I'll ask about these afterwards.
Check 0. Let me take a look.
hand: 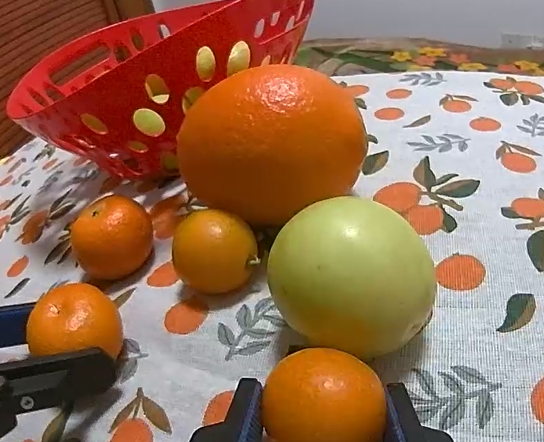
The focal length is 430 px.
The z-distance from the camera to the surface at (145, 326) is 7.0 inches.
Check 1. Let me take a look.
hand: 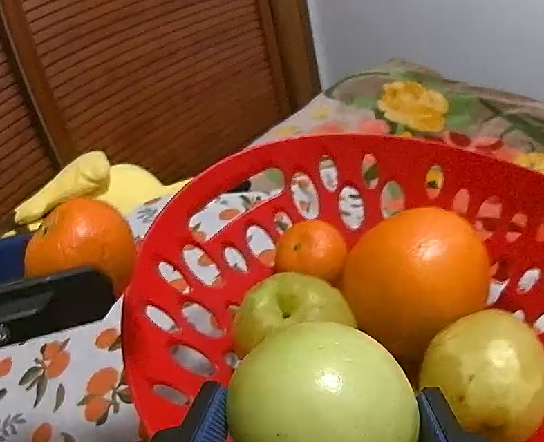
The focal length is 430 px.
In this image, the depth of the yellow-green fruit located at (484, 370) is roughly 5.3 inches.
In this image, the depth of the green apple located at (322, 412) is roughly 3.5 inches.
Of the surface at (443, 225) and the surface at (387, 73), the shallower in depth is the surface at (443, 225).
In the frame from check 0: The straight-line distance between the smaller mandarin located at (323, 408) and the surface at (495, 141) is 7.8 inches.
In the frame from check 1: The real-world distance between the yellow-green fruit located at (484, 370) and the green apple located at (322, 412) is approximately 3.2 inches.
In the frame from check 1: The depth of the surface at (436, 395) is 3.9 inches.
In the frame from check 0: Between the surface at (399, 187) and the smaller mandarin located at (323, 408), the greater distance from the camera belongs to the surface at (399, 187).
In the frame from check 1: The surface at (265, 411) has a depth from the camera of 3.7 inches.
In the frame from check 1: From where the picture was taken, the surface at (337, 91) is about 47.5 inches away.
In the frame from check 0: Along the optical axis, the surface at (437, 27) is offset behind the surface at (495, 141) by 62.7 inches.
